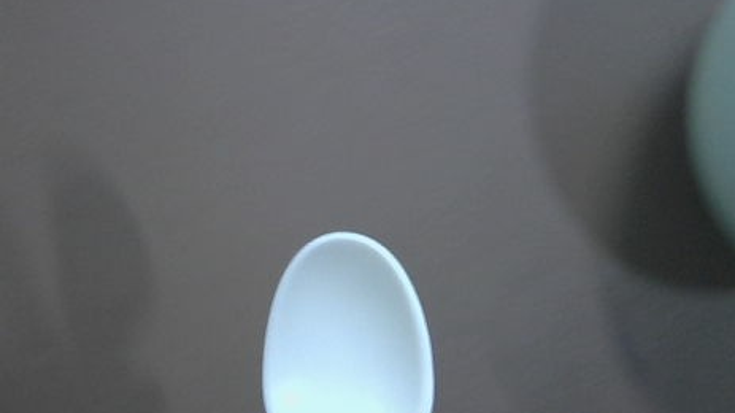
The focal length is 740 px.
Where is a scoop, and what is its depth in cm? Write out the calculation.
Location: (346, 340)
Edges: (262, 385), (432, 385)
Apparent span = 432 - 262 = 170 px
Real span ≈ 3.4 cm
Distance = focal length × real span / apparent span = 740 × 3.4 / 170 = 14.8 cm
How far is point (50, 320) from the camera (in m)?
0.22
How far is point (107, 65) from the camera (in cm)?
22.4
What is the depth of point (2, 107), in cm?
21.7
